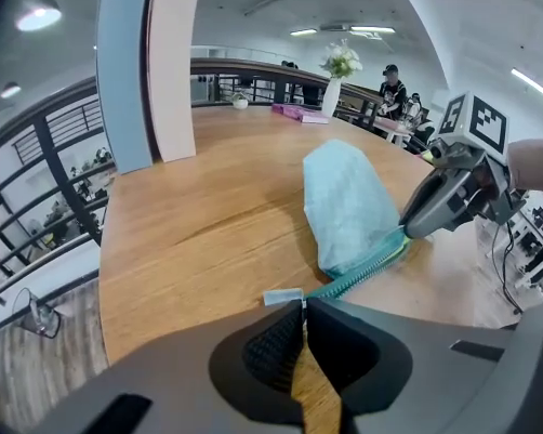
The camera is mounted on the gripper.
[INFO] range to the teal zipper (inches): 5
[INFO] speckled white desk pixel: Not in the image
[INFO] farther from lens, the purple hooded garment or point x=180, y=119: Not found
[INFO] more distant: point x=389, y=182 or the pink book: pink book
